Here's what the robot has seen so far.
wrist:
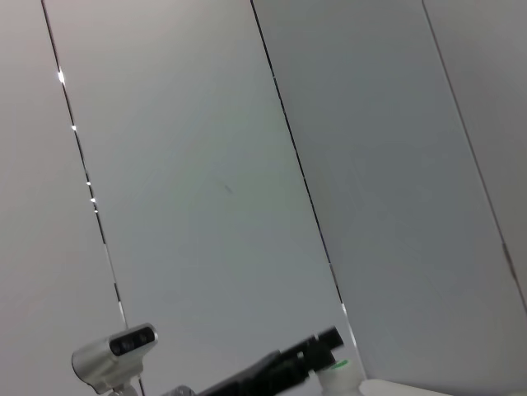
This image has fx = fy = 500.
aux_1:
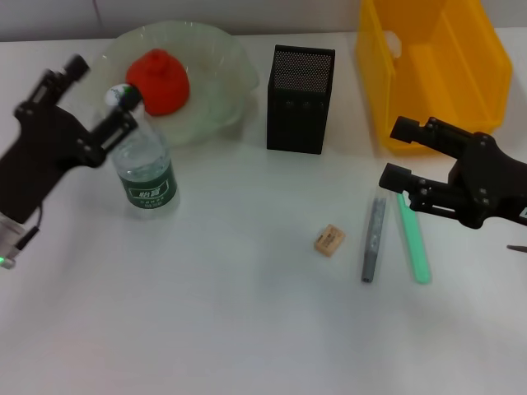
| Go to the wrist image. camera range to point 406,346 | 86.4 centimetres. |
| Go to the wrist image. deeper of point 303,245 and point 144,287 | Point 303,245. |
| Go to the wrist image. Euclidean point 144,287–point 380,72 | 54.8 centimetres. |
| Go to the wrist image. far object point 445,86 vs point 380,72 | Point 380,72. |
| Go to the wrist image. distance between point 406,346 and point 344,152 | 36.1 centimetres. |
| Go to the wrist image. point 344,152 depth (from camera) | 93.6 centimetres. |
